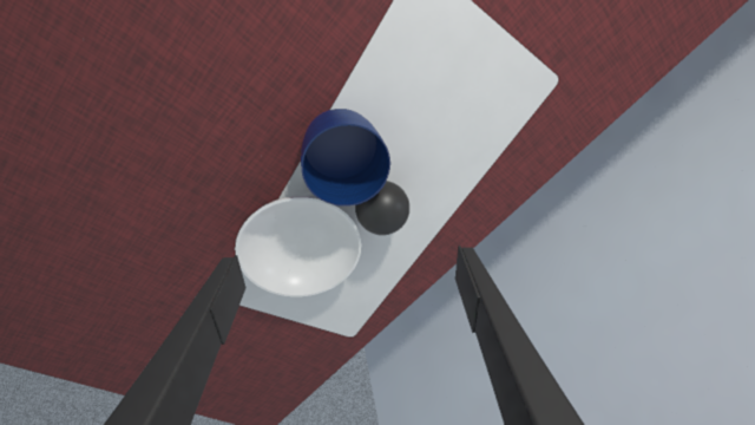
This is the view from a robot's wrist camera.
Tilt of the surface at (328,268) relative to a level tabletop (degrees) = 49
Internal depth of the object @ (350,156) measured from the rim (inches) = 2.3
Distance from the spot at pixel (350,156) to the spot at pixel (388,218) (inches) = 3.4
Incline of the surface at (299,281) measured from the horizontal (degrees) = 54
